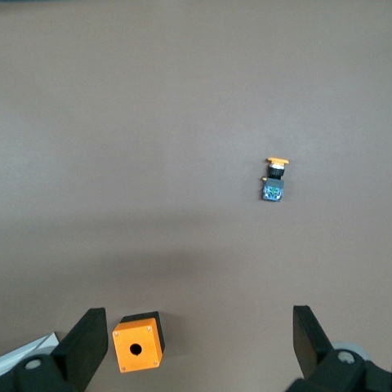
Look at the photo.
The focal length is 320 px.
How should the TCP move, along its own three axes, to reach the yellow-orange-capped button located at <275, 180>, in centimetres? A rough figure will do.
Right 11 centimetres, up 4 centimetres, forward 41 centimetres
